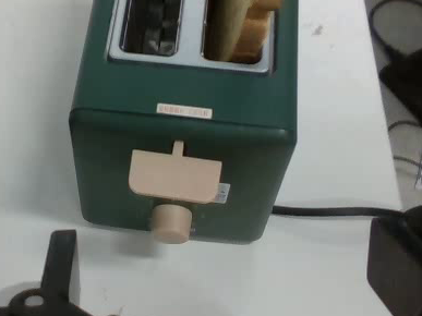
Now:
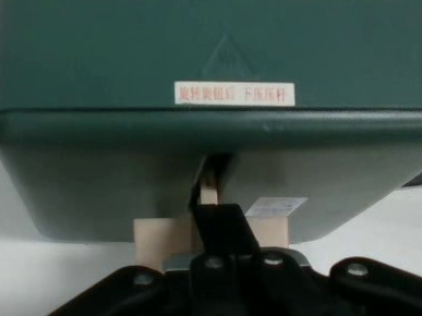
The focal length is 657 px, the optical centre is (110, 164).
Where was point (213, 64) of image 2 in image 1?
[176, 98]
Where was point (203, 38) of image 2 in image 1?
[173, 86]
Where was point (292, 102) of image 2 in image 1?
[210, 117]
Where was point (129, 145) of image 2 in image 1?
[134, 131]
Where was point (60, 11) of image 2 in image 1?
[109, 69]
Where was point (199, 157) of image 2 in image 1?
[167, 142]
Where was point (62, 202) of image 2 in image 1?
[99, 177]
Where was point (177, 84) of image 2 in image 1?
[158, 104]
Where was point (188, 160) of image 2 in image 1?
[162, 144]
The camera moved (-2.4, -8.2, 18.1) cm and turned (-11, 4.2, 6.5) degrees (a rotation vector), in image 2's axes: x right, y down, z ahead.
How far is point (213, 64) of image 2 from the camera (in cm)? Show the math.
Match in image 1: (176, 98)
Lens distortion: small
Without the rotation = (176, 98) rotated by (11, -4.2, -6.5) degrees = (114, -37)
Disparity in y = -37 − 64 = -101 px
Pixels from centre = -37 − 164 = -201 px
Depth = (focal length × move down − pixels from centre × move ahead) ÷ disparity = (657 × (-8.2) − (-201) × 18.1) ÷ (-101) = (-5387.4 − (-3638.1)) ÷ (-101) = -1749.3 ÷ (-101) = 17.3 cm
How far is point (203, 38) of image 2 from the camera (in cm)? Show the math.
Match in image 1: (173, 86)
Lens distortion: small
Without the rotation = (173, 86) rotated by (11, -4.2, -6.5) degrees = (109, -50)
Disparity in x = 109 − 203 = -94 px
Pixels from centre = 109 − 110 = -1 px
Depth = (focal length × move right − pixels from centre × move ahead) ÷ disparity = (657 × (-2.4) − (-1) × 18.1) ÷ (-94) = (-1576.8 − (-18.1)) ÷ (-94) = -1558.7 ÷ (-94) = 16.6 cm
